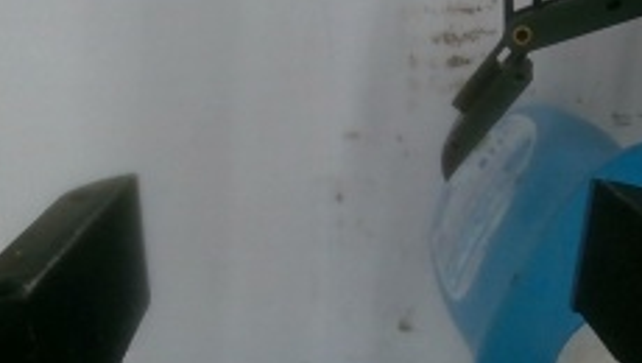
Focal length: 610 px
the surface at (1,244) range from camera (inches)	12.9
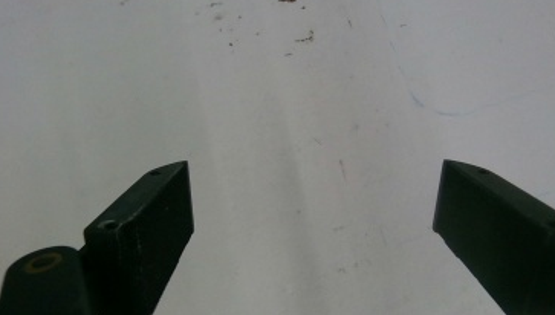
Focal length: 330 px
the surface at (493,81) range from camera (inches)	9.4
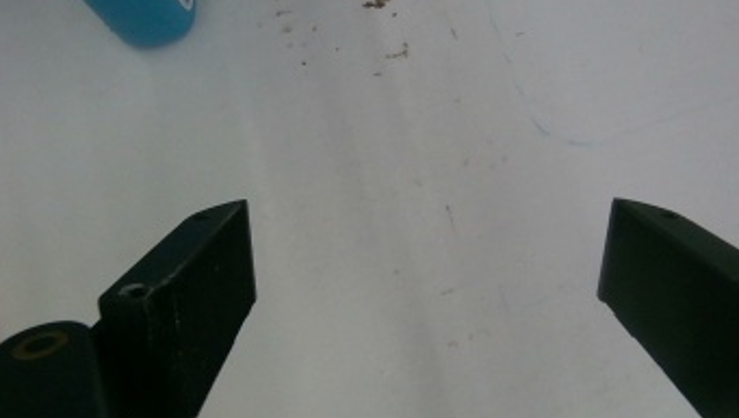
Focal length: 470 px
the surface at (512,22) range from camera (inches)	10.6
